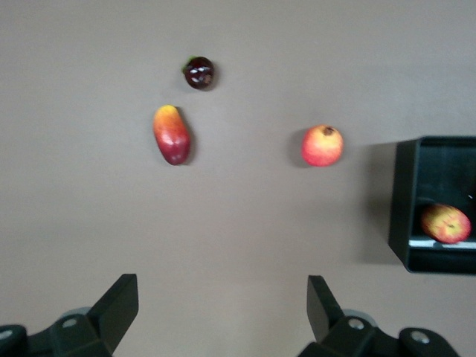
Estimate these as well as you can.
<question>If you had to point to where the apple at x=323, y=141 is, would you point right or left of centre?
A) right
B) left</question>
<answer>A)</answer>
<question>If some code reports x(the apple) < x(the dark round fruit at x=198, y=71) for this photo, which way across the image, right or left, does its x-axis run?
A) right
B) left</question>
<answer>B)</answer>
<question>To tow the box at x=435, y=166 further from the centre of the photo, which side of it should the rope be tied to, right or left?
A) left
B) right</question>
<answer>B)</answer>
